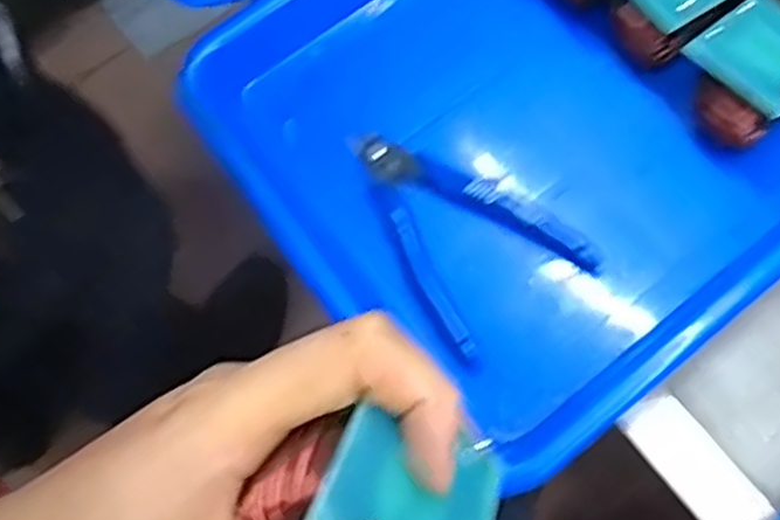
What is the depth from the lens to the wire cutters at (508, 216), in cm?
35.1
